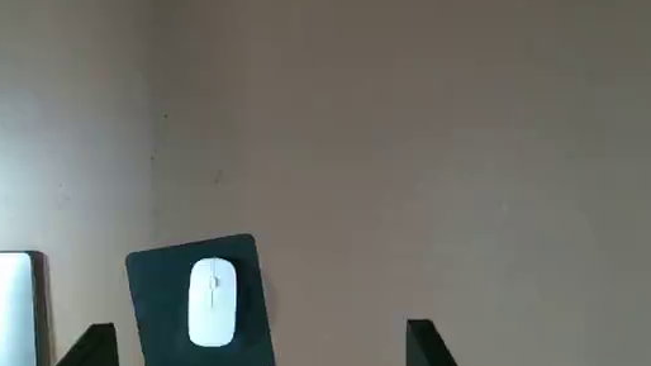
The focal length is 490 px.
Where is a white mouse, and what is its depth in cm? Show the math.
Position in the image: (213, 281)
Endpoints: (210, 346), (214, 258)
Apparent size = √((214 - 210)² + (346 - 258)²) = 88 px
Physical size ≈ 11.0 cm
Depth = focal length × physical size / apparent size = 490 × 11.0 / 88 = 61.2 cm
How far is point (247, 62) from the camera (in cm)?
59.8
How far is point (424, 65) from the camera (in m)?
0.609
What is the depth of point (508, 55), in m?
0.614
